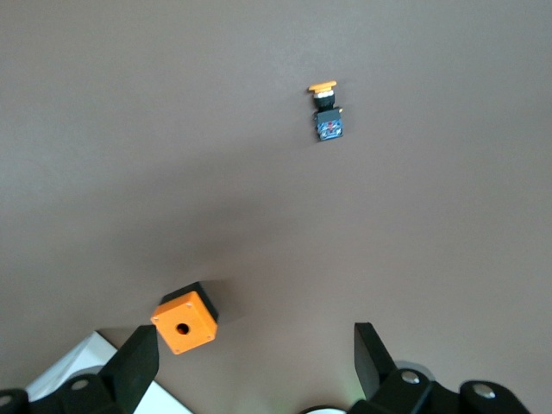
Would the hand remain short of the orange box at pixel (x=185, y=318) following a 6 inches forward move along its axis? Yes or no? Yes
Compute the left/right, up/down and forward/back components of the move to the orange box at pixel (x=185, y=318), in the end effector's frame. The gripper should go 13.0 centimeters left, 15.1 centimeters down and 33.7 centimeters forward.
